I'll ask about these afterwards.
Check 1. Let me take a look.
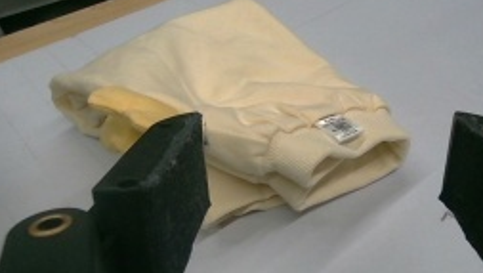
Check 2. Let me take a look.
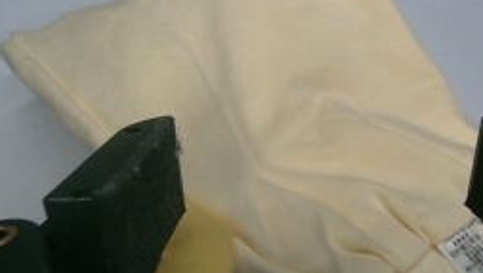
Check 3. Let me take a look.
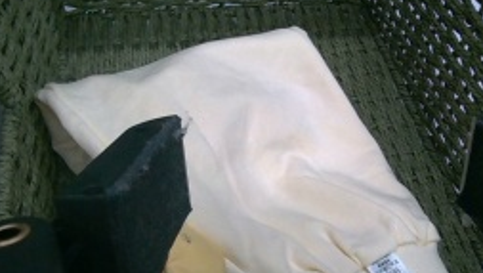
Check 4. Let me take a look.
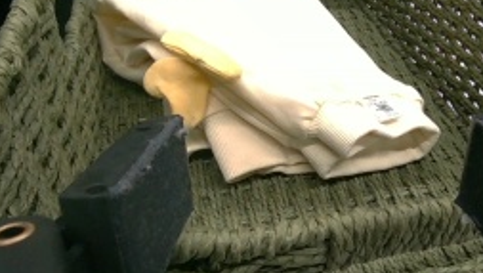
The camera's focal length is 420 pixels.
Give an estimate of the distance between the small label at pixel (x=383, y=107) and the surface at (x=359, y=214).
0.149 m
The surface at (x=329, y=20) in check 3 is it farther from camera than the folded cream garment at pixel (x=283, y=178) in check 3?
yes
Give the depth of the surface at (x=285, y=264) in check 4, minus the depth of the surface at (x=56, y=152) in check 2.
-0.092 m
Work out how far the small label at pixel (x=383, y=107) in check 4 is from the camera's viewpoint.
0.237 m
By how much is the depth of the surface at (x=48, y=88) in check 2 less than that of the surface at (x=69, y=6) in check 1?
1.480 m
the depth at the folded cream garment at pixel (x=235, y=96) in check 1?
0.272 m
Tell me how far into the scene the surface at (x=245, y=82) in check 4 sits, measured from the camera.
0.228 m
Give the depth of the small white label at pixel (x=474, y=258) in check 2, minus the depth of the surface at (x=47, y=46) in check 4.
-0.058 m
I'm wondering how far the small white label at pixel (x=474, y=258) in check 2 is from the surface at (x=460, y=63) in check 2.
0.137 m
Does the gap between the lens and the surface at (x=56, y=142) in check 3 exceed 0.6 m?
no
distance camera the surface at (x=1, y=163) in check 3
0.194 m
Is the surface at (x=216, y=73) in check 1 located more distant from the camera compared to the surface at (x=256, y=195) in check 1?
yes
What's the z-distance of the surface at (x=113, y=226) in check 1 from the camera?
0.078 m
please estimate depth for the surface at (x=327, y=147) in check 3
0.248 m
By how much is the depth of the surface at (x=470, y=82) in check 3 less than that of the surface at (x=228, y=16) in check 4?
0.056 m
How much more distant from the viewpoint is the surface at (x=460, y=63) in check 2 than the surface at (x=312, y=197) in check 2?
0.087 m
